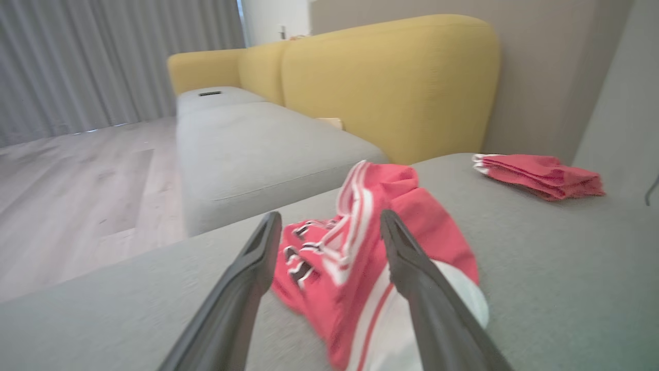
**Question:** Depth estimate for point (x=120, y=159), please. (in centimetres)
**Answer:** 183.2 cm, roughly.

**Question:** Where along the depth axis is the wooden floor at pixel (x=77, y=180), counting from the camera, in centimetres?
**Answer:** Somewhere near 153.5 cm.

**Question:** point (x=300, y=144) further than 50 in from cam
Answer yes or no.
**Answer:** No.

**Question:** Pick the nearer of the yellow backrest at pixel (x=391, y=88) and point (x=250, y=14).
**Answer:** It looks like the yellow backrest at pixel (x=391, y=88) is nearer.

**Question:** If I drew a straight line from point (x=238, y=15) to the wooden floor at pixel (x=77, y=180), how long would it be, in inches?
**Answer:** Best guess: 106.0 in.

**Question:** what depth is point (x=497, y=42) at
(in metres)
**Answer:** That's 0.674 m.

